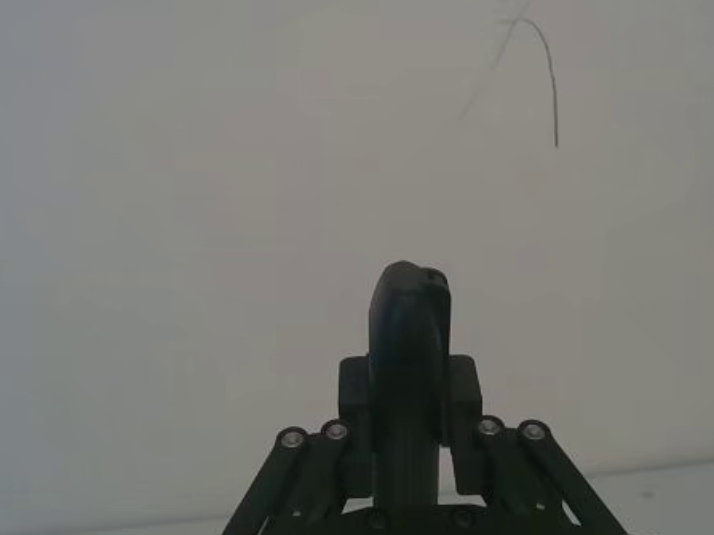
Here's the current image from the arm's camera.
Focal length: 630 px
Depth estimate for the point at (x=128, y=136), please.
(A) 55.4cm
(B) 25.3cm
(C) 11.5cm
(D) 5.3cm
A
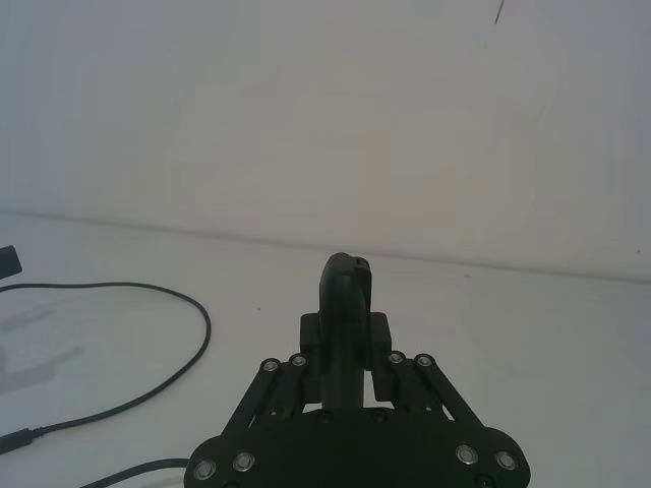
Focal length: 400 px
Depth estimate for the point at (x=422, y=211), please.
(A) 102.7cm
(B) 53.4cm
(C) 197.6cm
B
